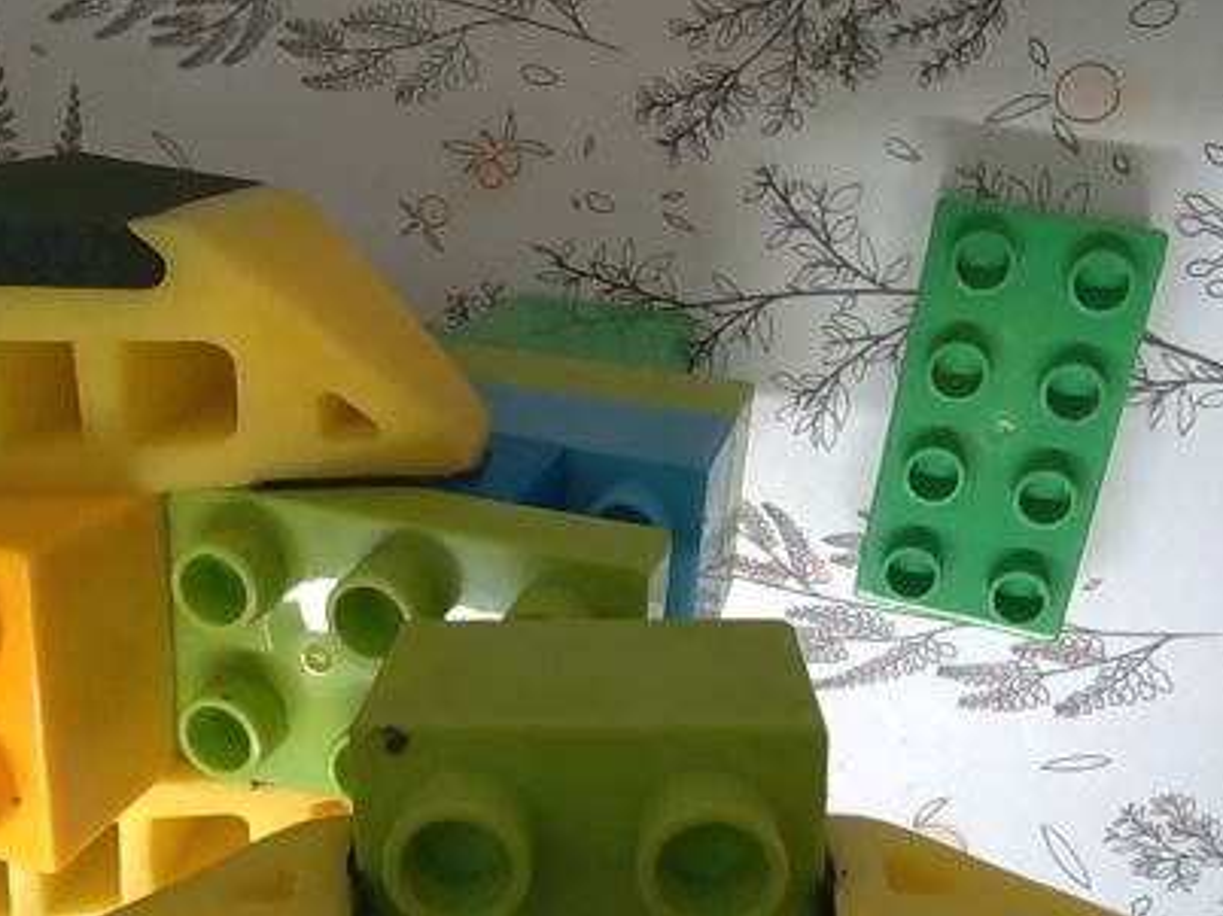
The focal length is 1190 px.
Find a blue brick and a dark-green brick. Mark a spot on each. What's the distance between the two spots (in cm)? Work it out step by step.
Blue brick: pixel (613, 461), depth ~ 13.0 cm
Dark-green brick: pixel (1014, 415), depth ~ 17.3 cm
Offset in the image plane ~ 6.0 cm
Depth offset = 17.3 - 13.0 = 4.3 cm
Total distance = sqrt(offset in the image plane**2 + depth offset**2) = sqrt(6.0**2 + 4.3**2) = 7.4 cm
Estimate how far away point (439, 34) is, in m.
0.20
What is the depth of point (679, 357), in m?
0.20
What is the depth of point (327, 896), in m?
0.08
